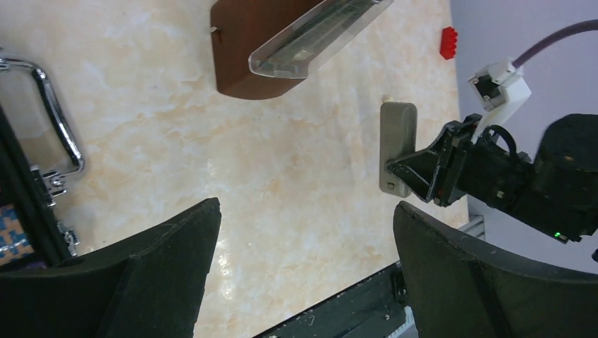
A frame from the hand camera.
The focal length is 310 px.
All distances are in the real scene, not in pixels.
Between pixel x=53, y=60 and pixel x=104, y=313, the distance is 28.3cm.
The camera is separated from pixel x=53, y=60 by 25.6cm.
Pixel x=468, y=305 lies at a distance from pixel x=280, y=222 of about 33.0cm.
